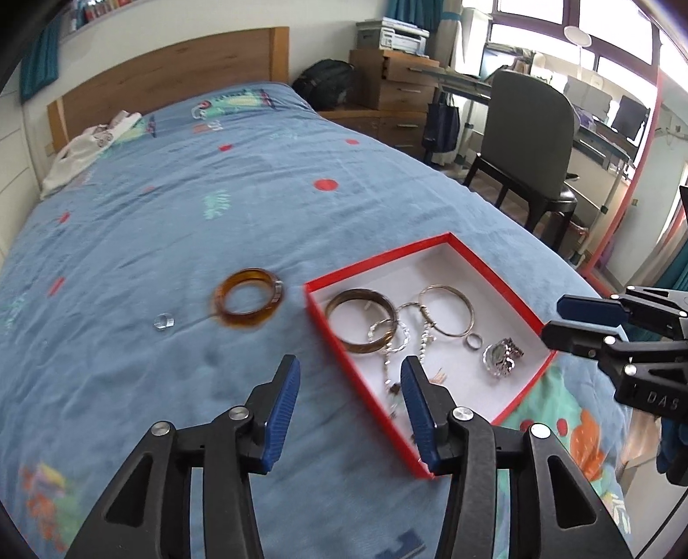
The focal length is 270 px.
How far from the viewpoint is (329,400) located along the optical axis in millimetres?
209

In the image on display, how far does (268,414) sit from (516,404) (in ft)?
0.729

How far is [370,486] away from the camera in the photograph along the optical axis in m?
0.163

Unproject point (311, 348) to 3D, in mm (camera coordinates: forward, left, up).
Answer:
(242, 30, -63)

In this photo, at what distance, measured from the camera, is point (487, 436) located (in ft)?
0.194

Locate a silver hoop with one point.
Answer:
[447,311]

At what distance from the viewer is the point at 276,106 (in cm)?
102.3

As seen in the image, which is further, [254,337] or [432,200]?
[432,200]

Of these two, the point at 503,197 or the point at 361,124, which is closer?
the point at 503,197

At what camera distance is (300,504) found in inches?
5.94

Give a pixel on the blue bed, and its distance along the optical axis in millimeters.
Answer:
[168, 213], 404 millimeters

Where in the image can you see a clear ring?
(164, 322)

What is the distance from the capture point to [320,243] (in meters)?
0.355

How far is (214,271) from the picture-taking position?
0.308m

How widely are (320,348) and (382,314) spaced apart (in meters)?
0.078

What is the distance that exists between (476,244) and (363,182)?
23.9 centimetres

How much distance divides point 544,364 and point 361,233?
0.285m

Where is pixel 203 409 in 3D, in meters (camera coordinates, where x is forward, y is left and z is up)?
(0.196, 0.126, -0.113)

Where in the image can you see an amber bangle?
(248,299)

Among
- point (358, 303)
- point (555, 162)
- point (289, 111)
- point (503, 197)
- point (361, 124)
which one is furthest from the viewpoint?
point (361, 124)

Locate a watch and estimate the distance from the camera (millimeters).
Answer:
(502, 356), 245 millimeters

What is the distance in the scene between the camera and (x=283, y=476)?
16.6 cm

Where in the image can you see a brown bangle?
(362, 320)
